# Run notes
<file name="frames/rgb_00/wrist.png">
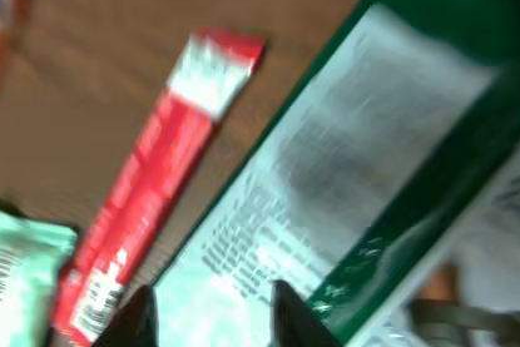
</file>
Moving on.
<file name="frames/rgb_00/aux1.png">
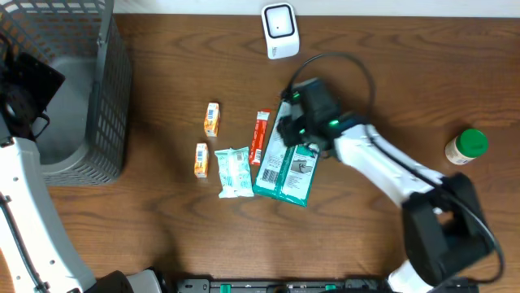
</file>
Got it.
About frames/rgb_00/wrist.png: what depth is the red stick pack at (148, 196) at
around 0.18 m
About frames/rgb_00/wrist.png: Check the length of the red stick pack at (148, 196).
around 0.16 m
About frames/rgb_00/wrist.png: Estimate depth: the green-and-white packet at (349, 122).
around 0.15 m
